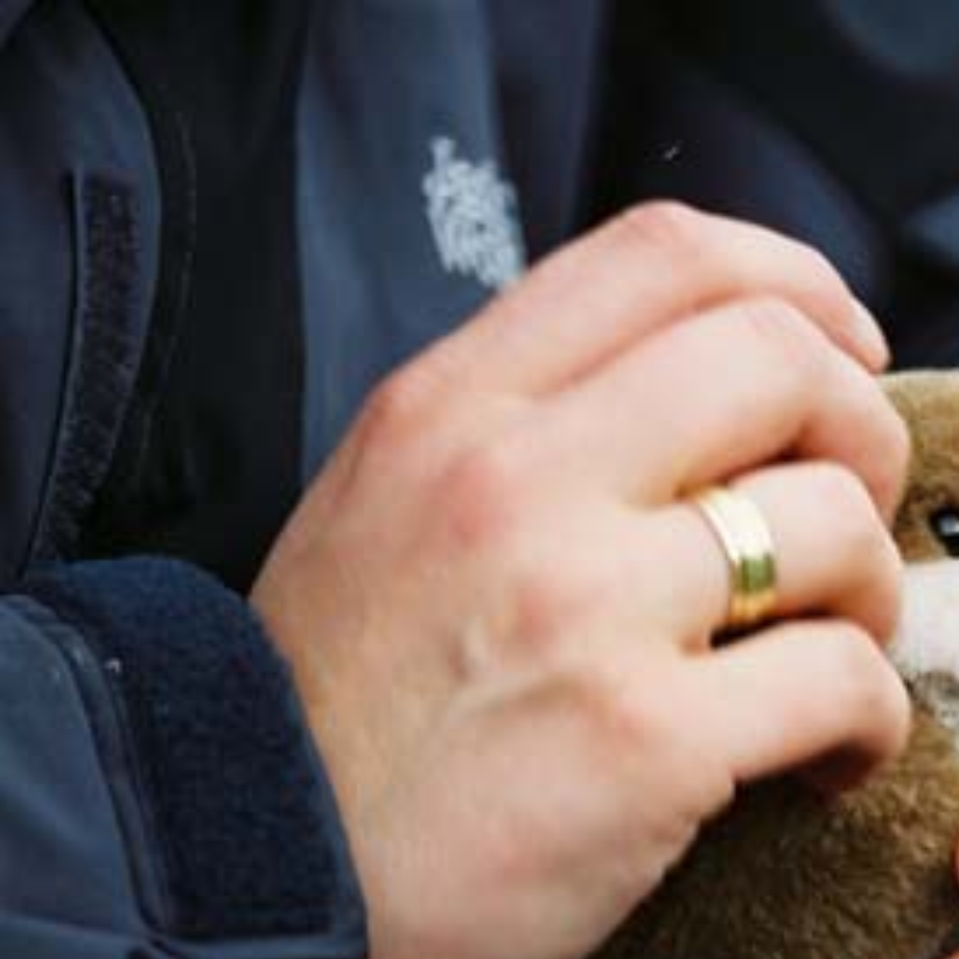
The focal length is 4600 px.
The gold wedding ring at (743, 554) length? A rough figure will do.
Answer:
0.02 m
